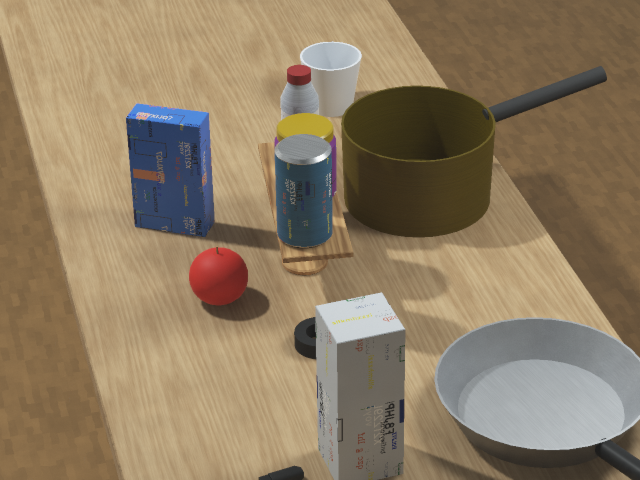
1. distance from camera to the box at (171, 169)?
2.33m from the camera.
2. What's the depth of the cup at (333, 75) in this frame?
It's 2.59m away.
3. If I'm looking through this camera, how far away is the pot at (429, 136)?
About 2.51m from the camera.
